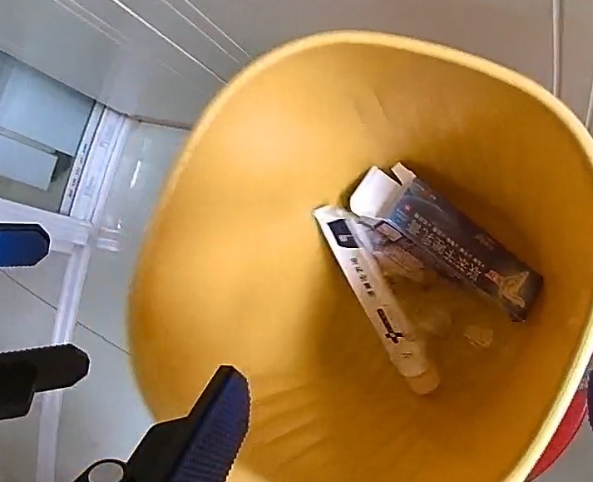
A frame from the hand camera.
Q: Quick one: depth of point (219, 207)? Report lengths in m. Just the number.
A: 0.299
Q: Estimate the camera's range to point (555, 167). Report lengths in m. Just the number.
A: 0.224
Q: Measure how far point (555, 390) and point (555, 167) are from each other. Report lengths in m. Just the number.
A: 0.111
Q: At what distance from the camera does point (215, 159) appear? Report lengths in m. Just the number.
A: 0.278
